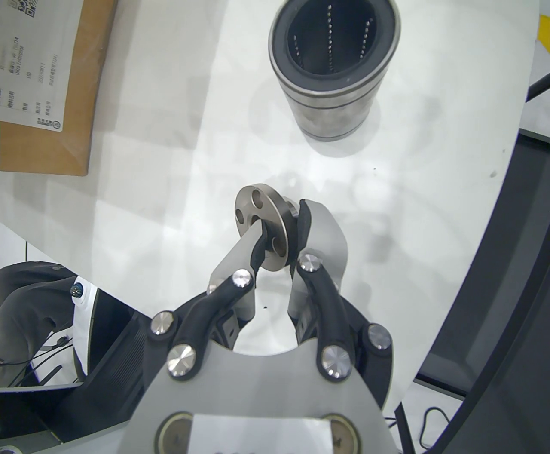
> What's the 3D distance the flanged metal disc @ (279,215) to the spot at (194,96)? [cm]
About 13.8 cm.
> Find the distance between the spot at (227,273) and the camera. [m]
About 0.092 m.
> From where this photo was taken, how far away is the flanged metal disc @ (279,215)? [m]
About 0.117 m.
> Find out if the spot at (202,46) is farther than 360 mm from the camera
Nope.
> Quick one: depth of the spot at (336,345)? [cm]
About 6.2 cm.
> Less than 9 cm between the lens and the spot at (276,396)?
Yep.
